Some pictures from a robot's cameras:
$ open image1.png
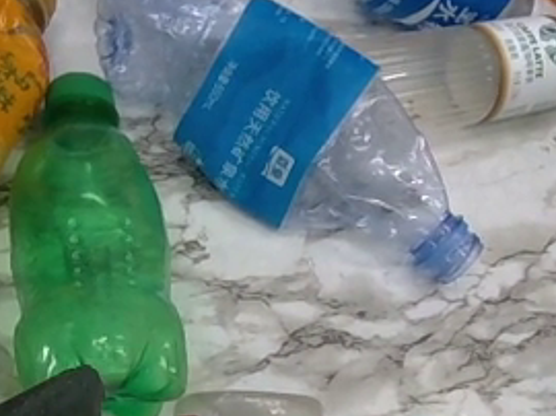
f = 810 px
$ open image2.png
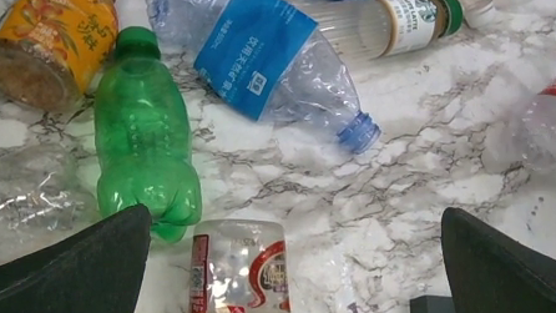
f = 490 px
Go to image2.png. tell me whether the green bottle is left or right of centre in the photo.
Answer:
left
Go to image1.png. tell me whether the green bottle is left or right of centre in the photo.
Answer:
left
